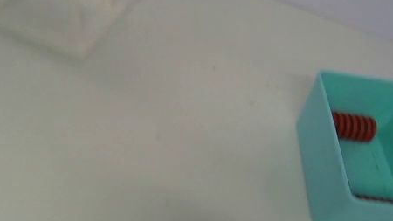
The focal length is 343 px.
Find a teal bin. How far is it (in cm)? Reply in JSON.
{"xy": [325, 175], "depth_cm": 30.2}
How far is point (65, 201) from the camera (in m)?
0.31
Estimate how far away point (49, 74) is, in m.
0.40
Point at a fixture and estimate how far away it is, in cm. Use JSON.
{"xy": [58, 8], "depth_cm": 46.3}
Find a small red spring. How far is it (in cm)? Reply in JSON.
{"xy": [354, 127], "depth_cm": 36.0}
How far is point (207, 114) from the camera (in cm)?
38.7
